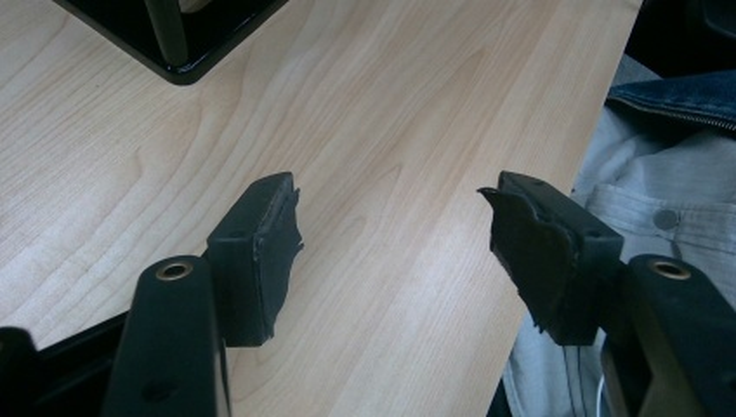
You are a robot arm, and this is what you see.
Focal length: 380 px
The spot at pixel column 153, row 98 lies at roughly 232 mm from the camera.
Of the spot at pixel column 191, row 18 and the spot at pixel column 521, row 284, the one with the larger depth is the spot at pixel column 191, row 18.
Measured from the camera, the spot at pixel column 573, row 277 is 76 mm away.
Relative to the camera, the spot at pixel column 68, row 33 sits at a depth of 231 mm.
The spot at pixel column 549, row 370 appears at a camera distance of 297 mm.
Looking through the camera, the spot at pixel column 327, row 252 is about 229 mm away.
